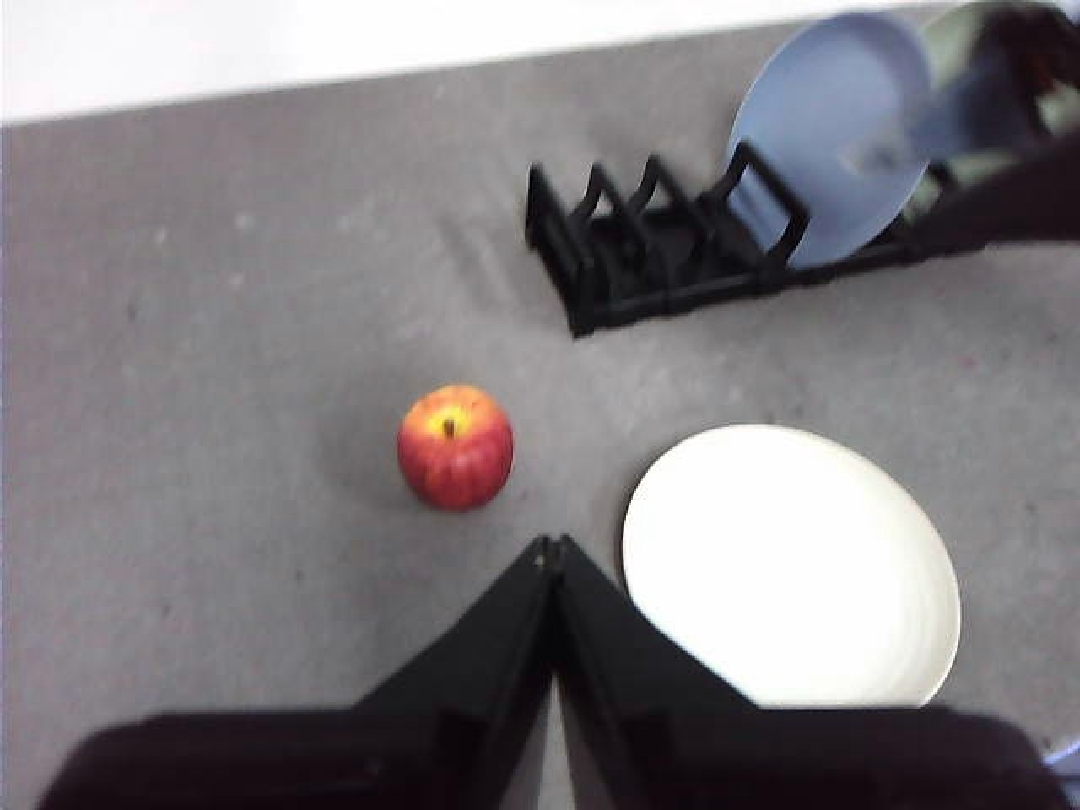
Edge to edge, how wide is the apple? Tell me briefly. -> About 2.7 inches, judging by the image.
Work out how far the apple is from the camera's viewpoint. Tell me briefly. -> About 17.7 inches.
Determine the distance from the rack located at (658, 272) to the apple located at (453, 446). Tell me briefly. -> 9.7 inches
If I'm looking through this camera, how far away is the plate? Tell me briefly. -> 19.0 inches from the camera.
